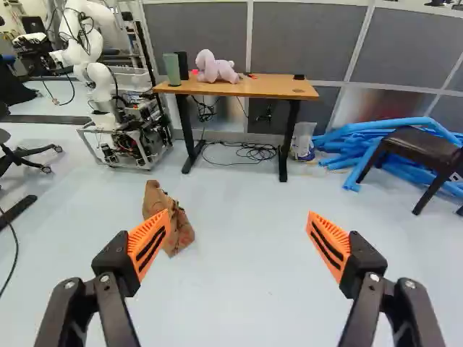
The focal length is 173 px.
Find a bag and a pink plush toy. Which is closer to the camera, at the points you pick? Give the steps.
Bag: pixel (180, 230), depth: about 91.7 cm
Pink plush toy: pixel (215, 68), depth: about 113.1 cm
Compare the depths: 91.7 < 113.1
Closer to the camera: bag
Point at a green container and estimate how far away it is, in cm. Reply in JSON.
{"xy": [171, 70], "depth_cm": 107.1}
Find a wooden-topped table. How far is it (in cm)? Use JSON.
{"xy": [272, 87], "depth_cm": 116.0}
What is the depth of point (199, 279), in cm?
91.3
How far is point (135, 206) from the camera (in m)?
1.27
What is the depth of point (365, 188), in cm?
142.5
